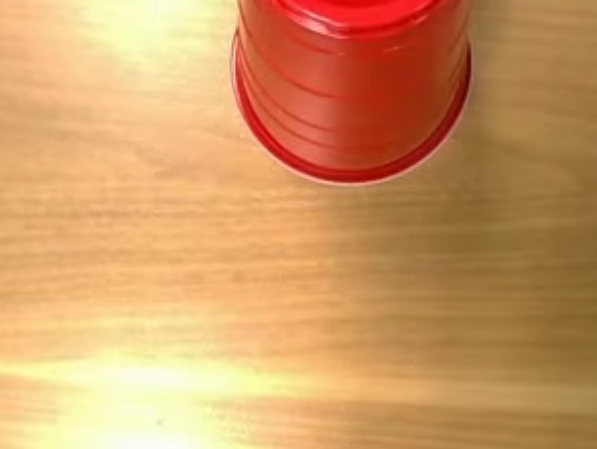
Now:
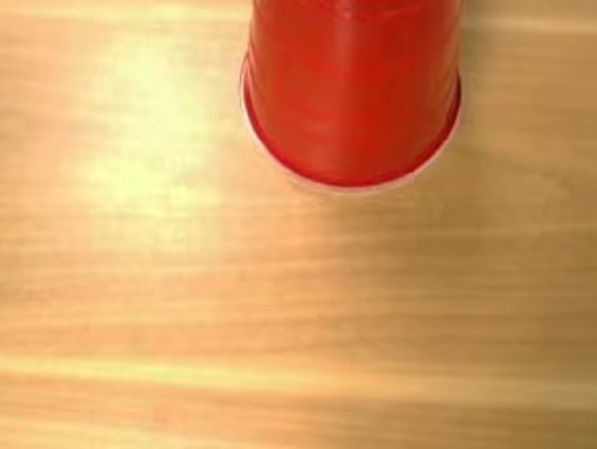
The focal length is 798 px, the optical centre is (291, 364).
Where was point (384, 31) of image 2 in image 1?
[381, 62]
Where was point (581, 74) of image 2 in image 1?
out of view
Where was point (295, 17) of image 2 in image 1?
[284, 44]
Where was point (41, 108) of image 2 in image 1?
[21, 92]
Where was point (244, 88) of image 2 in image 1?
[236, 67]
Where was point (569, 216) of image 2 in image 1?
[580, 209]
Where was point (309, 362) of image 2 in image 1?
[308, 366]
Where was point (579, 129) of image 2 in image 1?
out of view
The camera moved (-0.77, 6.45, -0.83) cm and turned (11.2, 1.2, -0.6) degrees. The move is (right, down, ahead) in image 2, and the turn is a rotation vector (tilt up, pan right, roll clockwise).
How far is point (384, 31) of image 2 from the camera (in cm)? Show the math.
Match in image 1: (381, 62)
Lens distortion: small
With the camera's turn undone = (381, 62) rotated by (-11.2, -1.2, 0.6) degrees = (362, 231)
Disparity in y = 231 − 31 = 200 px
Pixels from centre = 231 − 364 = -133 px
Depth = (focal length × move down − pixels from centre × move ahead) ÷ disparity = (798 × 6.45 − (-133) × (-0.83)) ÷ 200 = (5147.1 − 110.39) ÷ 200 = 5036.71 ÷ 200 = 25.2 cm
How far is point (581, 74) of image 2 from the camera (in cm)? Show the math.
Match in image 1: out of view, so can't triangulate
Estimated depth ≈ 34.6 cm
